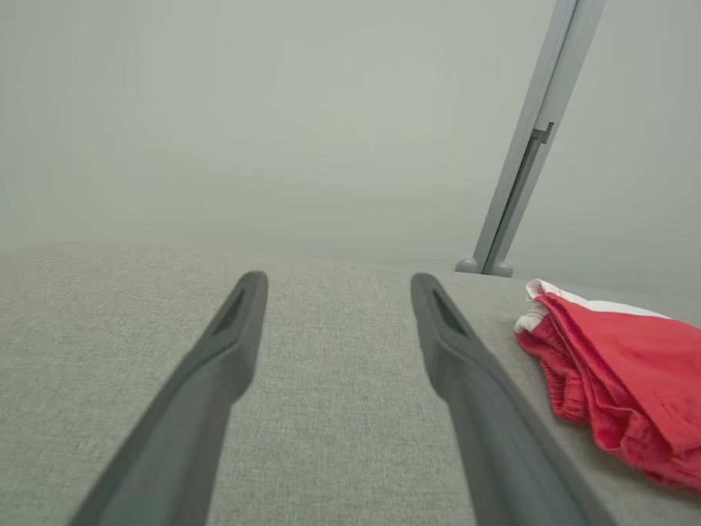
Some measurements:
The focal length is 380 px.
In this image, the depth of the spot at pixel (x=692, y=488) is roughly 8.3 inches.
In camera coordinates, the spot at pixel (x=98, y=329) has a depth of 11.1 inches.
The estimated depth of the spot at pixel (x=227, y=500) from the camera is 7.3 inches.
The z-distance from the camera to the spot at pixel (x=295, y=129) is 24.7 inches.
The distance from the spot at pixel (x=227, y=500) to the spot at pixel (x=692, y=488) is 10.2 inches.
